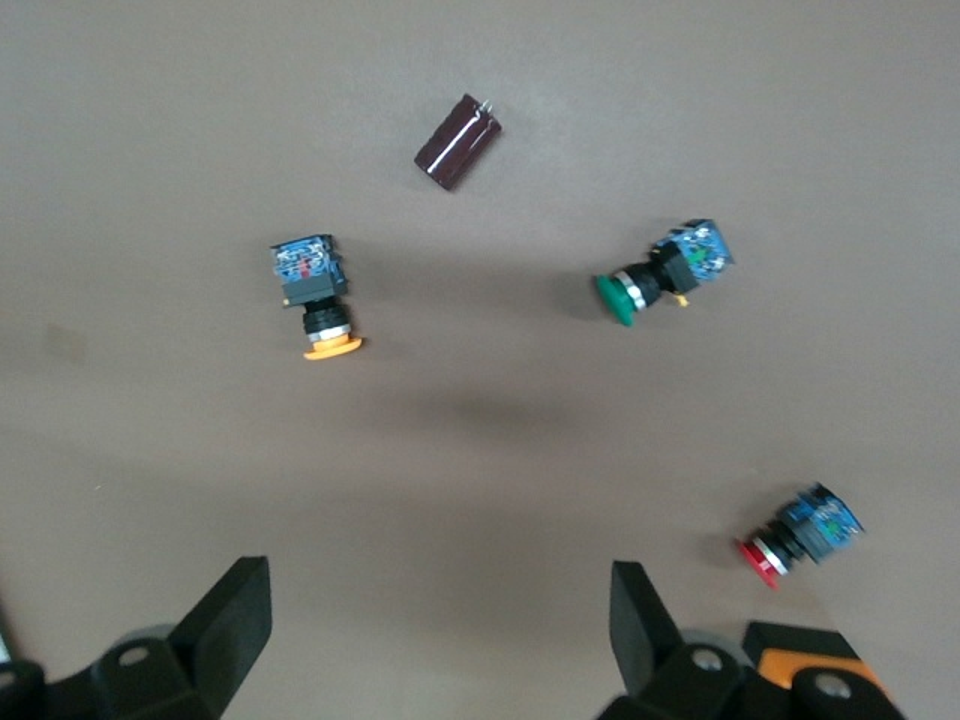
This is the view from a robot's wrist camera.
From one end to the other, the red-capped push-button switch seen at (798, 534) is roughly 7.7 cm.
